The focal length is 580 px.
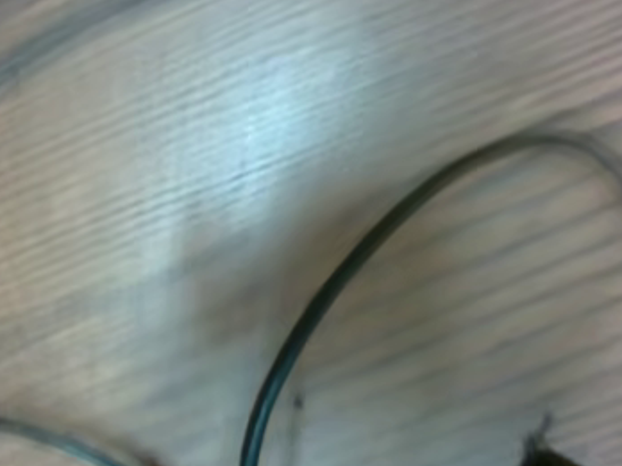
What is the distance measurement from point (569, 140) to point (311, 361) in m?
0.105

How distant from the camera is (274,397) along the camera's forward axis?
196 millimetres

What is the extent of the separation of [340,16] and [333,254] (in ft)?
0.243

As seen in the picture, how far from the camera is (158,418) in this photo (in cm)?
19.7

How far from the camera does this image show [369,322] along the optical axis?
0.193 m

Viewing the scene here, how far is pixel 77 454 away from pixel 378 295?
123 millimetres

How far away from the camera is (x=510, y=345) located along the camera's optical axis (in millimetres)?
192

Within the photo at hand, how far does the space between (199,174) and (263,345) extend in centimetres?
6.1

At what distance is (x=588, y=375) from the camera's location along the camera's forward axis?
0.632ft

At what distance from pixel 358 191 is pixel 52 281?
4.31 inches

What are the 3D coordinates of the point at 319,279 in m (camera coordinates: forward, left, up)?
(0.192, -0.002, -0.015)

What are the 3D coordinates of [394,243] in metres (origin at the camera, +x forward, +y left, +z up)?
(0.190, -0.026, -0.004)

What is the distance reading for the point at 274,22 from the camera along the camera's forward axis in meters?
0.185

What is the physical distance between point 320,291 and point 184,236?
0.049 m

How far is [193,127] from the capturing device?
7.41 inches

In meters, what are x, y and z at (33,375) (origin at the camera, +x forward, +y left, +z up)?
(0.197, 0.101, -0.052)

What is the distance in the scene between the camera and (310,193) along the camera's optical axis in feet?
0.621

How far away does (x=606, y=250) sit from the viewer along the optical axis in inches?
7.43
